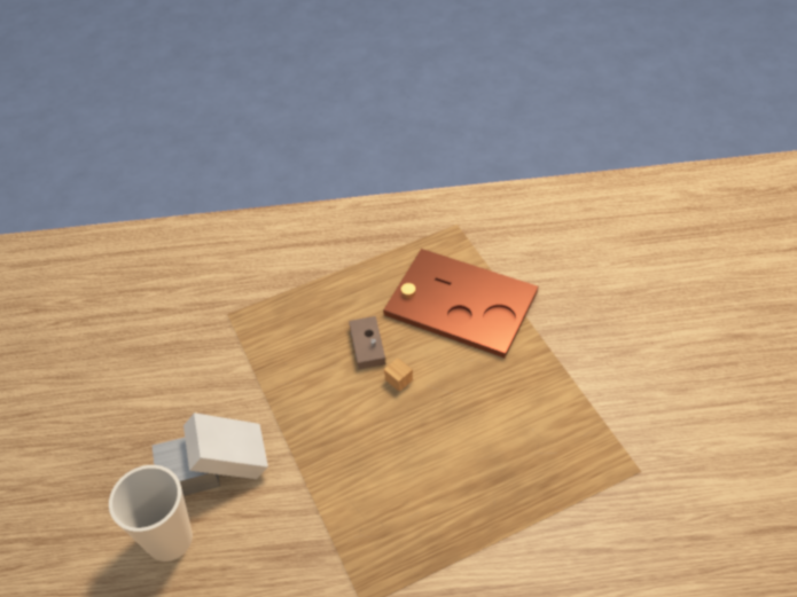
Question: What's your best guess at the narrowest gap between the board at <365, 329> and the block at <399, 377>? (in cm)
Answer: 1.4cm

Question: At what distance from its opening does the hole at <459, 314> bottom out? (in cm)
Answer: 0.7cm

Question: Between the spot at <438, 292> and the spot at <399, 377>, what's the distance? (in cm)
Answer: 13.3cm

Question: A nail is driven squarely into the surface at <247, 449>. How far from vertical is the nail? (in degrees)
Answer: 40 degrees

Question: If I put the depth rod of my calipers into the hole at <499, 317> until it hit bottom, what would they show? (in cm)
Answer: 0.6cm

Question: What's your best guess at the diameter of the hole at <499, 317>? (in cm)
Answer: 3.8cm

